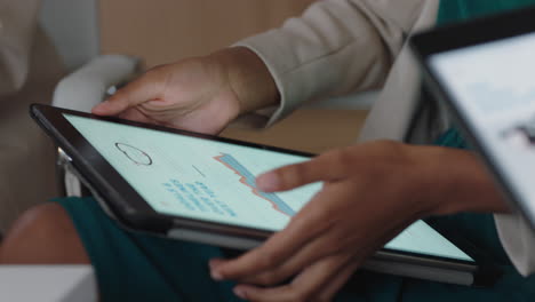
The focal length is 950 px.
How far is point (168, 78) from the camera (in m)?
0.65
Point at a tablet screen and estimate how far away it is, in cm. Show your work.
Position in the image: (218, 180)
Opposite edges: (64, 114), (469, 259)
Apparent size = √((469 − 64)² + (259 − 114)²) = 430 px
Physical size ≈ 23.9 cm
Distance from the camera = focal length × physical size ÷ apparent size = 950 × 23.9 ÷ 430 = 52.8 cm
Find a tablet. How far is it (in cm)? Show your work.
Position in the image: (220, 191)
Opposite edges: (31, 112), (490, 280)
Apparent size = √((490 − 31)² + (280 − 112)²) = 489 px
Physical size ≈ 26.5 cm
Distance from the camera = focal length × physical size ÷ apparent size = 950 × 26.5 ÷ 489 = 51.5 cm
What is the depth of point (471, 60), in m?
0.39
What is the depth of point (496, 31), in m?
0.39
